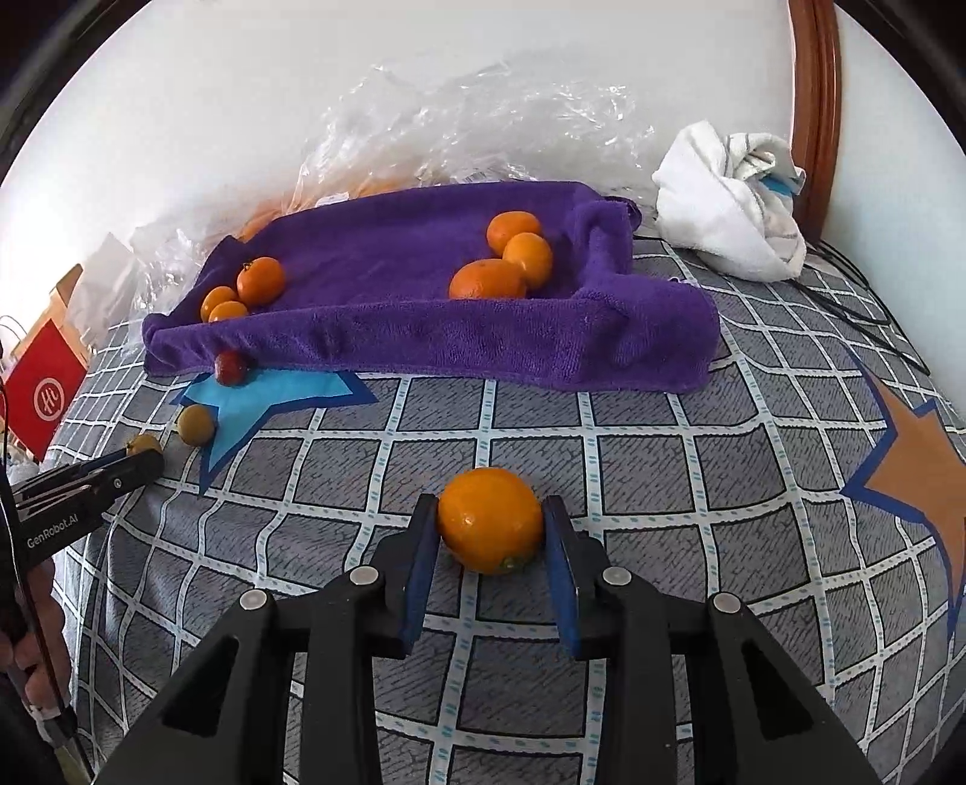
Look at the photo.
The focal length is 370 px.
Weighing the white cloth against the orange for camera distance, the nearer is the orange.
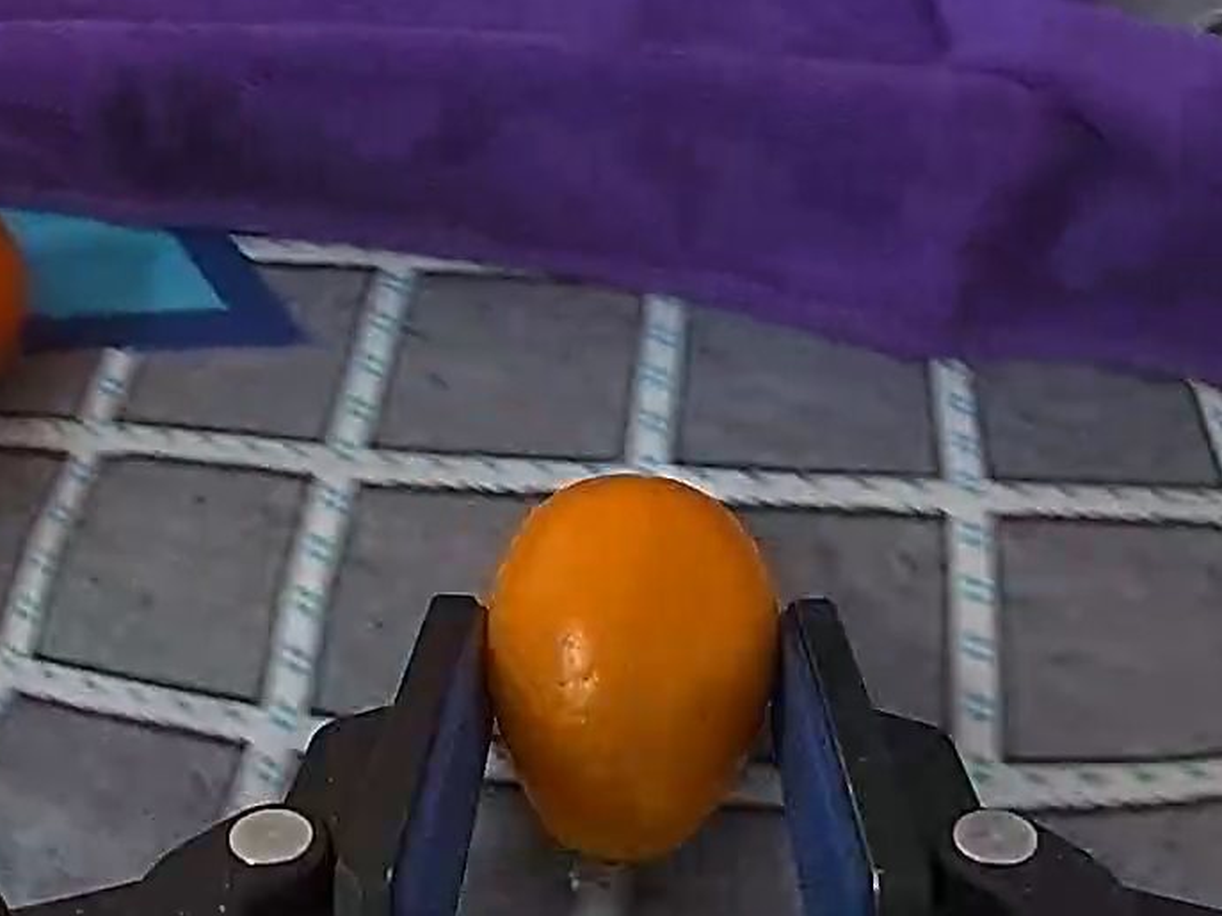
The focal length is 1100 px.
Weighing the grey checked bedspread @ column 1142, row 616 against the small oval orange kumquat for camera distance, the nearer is the small oval orange kumquat.
